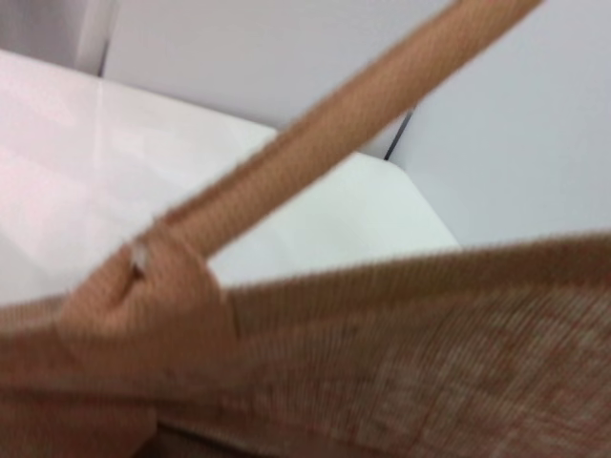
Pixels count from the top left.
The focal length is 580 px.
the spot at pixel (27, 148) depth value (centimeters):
46.9
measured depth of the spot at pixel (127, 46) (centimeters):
63.6
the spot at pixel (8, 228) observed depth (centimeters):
38.4
